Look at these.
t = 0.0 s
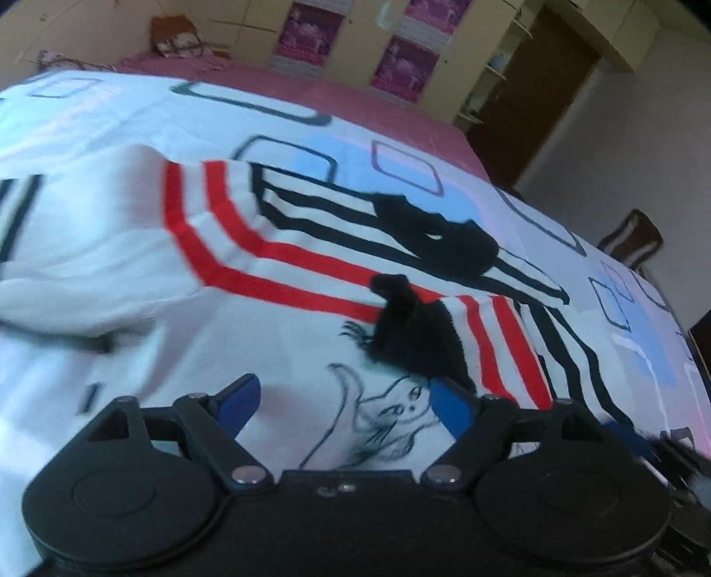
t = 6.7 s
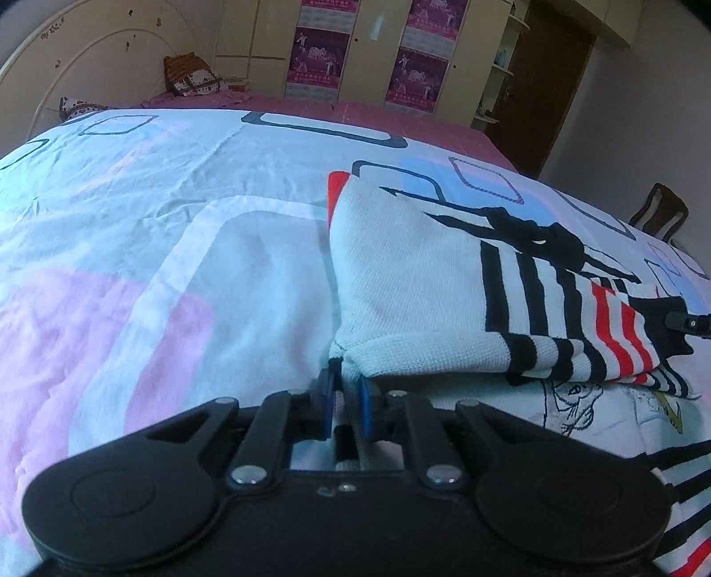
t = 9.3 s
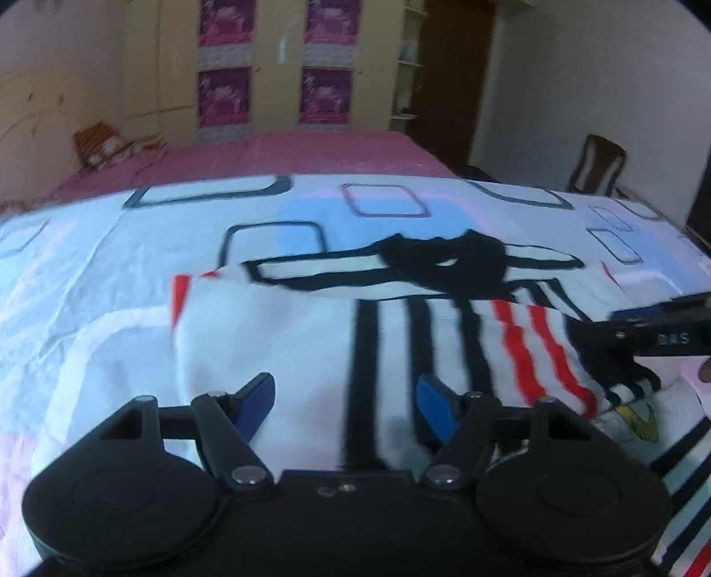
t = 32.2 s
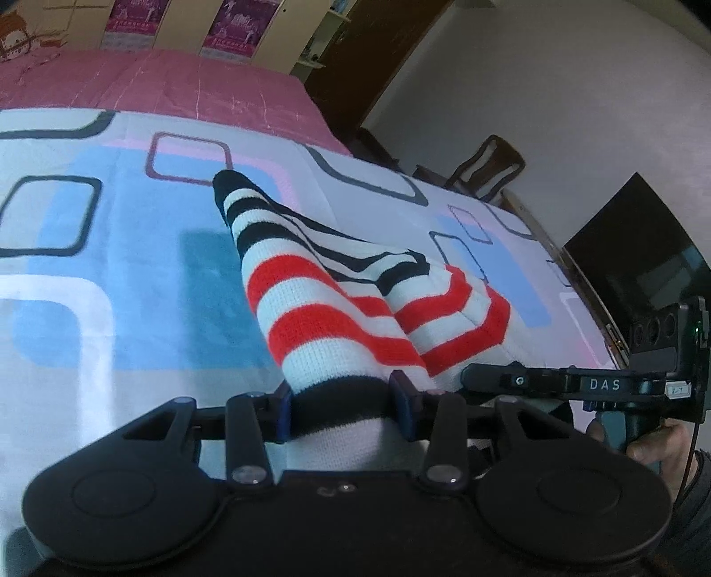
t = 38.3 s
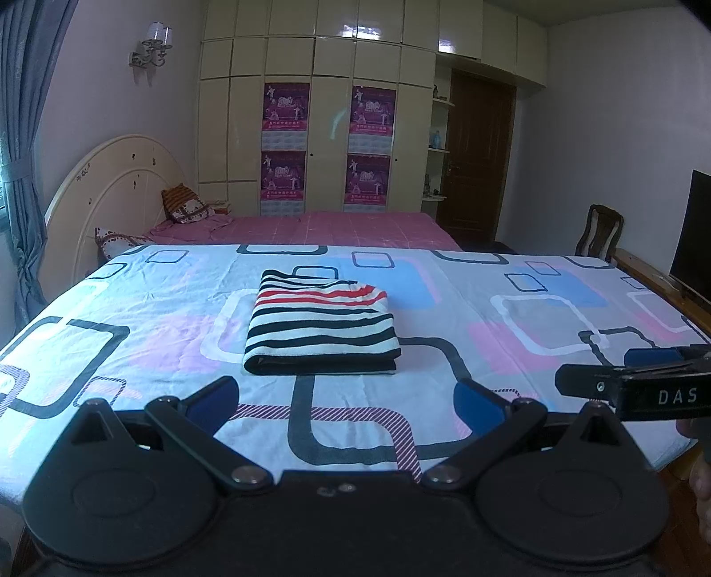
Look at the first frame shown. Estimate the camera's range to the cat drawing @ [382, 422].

Roughly 17.2 centimetres.

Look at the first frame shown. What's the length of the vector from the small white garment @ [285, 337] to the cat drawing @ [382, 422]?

Approximately 7.1 centimetres.

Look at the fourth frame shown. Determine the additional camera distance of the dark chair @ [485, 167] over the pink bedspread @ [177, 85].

Around 128.6 centimetres, I think.

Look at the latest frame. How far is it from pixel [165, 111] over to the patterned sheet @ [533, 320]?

My estimate is 241.5 centimetres.

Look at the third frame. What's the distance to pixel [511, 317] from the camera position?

Pixel [511, 317] sits about 23.9 centimetres away.

